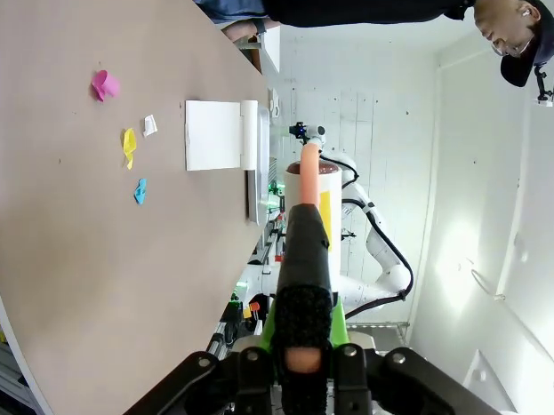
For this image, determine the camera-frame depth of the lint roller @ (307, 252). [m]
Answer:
0.12
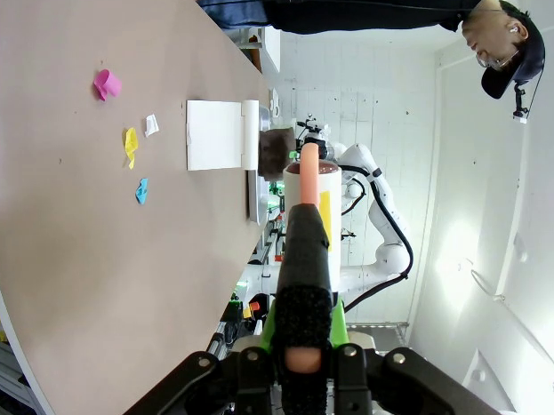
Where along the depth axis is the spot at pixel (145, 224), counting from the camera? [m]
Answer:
0.34
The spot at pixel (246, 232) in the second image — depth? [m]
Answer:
0.93
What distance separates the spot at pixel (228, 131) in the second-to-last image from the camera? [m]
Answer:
0.47
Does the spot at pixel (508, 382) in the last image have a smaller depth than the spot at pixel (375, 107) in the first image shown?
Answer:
yes
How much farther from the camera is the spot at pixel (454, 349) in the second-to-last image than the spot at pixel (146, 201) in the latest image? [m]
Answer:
2.45
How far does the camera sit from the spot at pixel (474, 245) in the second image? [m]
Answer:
2.65
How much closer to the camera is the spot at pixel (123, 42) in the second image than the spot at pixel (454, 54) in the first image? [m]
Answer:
2.65
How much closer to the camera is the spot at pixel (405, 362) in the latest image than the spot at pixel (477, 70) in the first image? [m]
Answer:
2.39
